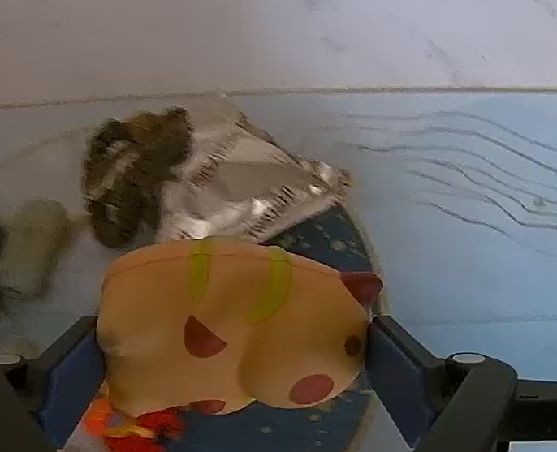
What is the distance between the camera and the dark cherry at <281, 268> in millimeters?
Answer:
I don't see any dark cherry in this image.
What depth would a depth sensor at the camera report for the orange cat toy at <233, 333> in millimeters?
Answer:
130 mm
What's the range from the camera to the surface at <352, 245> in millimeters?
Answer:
264 mm
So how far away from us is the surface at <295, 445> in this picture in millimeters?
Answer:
211 mm
